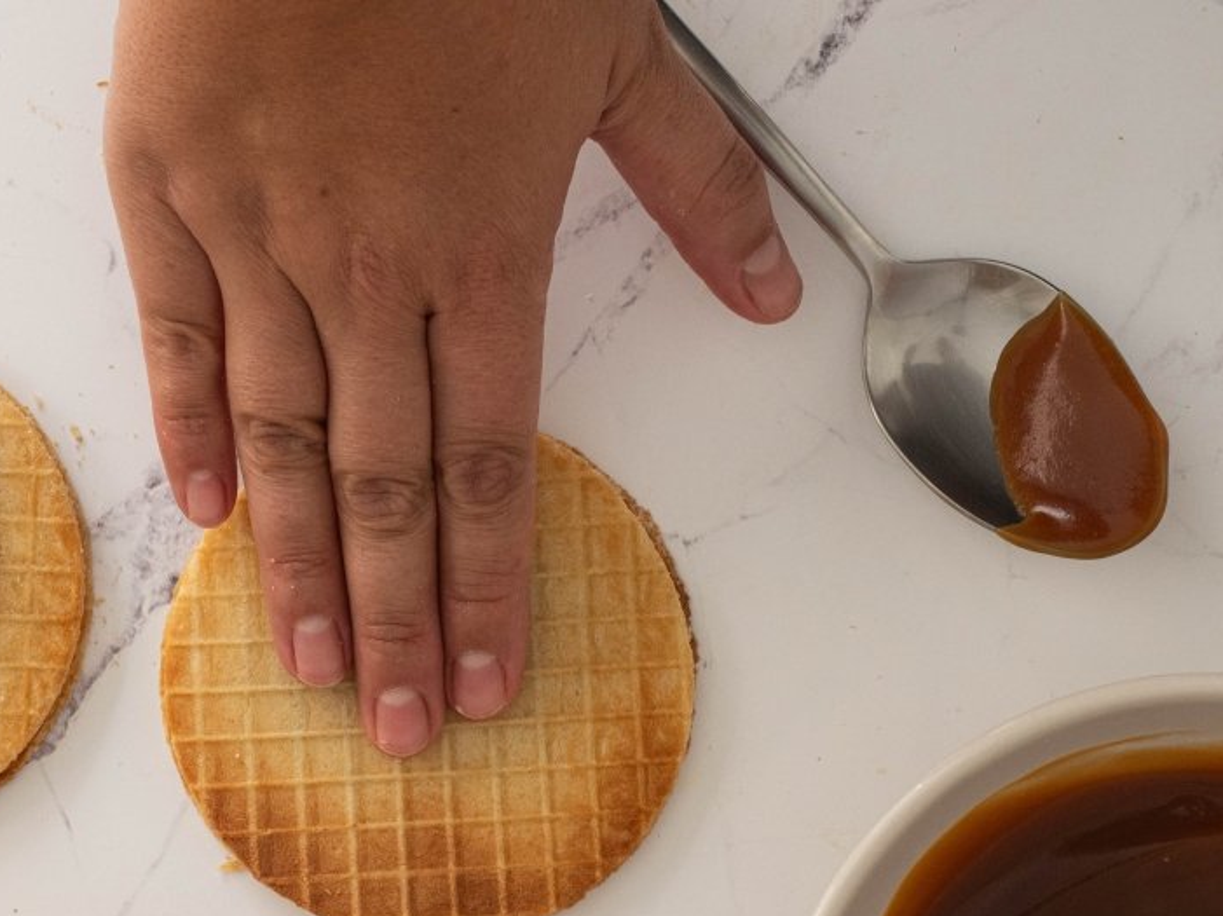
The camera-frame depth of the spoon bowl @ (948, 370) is 0.399 m.
